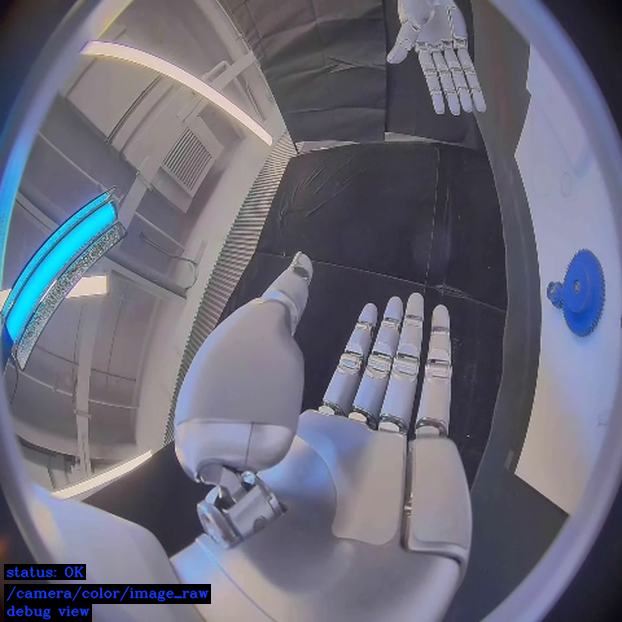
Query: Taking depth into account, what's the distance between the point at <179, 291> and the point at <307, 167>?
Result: ~150.0 cm
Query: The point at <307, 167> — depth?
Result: ~120.6 cm
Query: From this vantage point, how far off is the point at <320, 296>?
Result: ~85.6 cm
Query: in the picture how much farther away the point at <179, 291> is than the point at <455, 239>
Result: ~81.3 cm
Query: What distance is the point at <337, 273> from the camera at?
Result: ~85.2 cm
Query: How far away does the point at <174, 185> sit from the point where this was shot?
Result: ~138.5 cm
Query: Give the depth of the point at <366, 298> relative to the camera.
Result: ~74.6 cm
